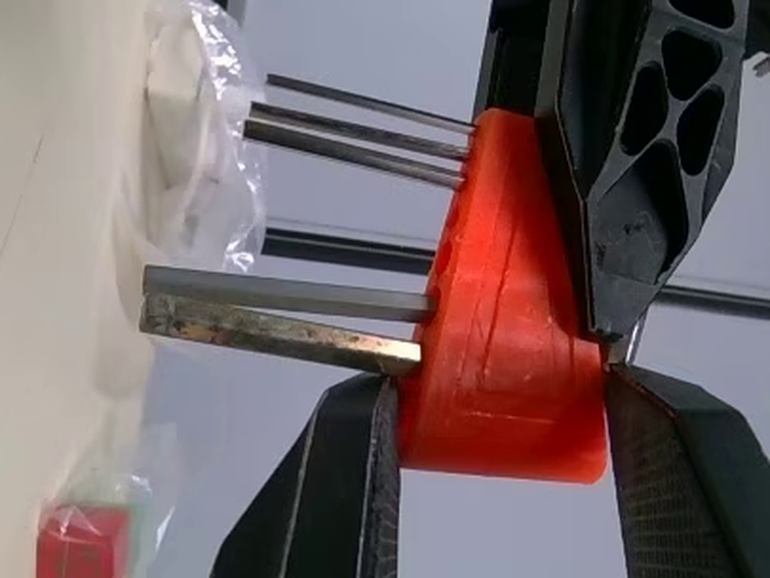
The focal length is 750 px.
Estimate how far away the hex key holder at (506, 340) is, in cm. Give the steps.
Physical size: about 4.9 cm
Opposite edges: (501, 475), (517, 114)
Apparent size = sqrt((517 - 501)^2 + (475 - 114)^2) = 361 px
Depth = focal length * physical size / apparent size = 750 * 4.9 / 361 = 10.2 cm
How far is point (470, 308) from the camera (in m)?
0.096
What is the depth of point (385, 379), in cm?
9.3
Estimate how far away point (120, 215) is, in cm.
46.7
